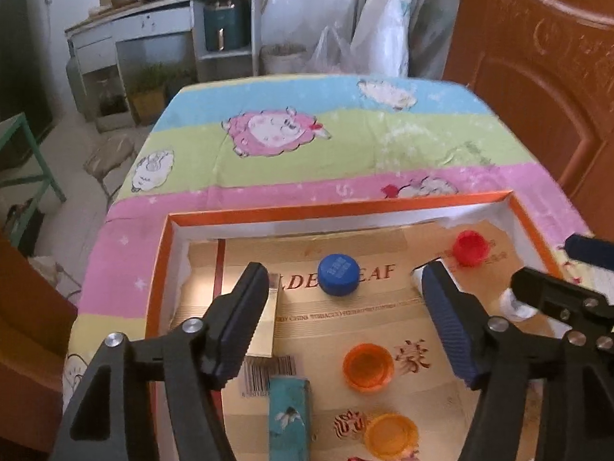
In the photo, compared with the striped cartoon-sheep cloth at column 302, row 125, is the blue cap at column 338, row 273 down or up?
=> Down.
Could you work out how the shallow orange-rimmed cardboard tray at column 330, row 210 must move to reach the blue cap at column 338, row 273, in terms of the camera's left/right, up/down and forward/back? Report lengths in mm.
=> 6mm to the right, 41mm down, 26mm back.
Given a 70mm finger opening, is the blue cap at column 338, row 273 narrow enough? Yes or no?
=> Yes.
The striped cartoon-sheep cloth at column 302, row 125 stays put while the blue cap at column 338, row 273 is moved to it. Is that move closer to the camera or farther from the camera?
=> Farther.
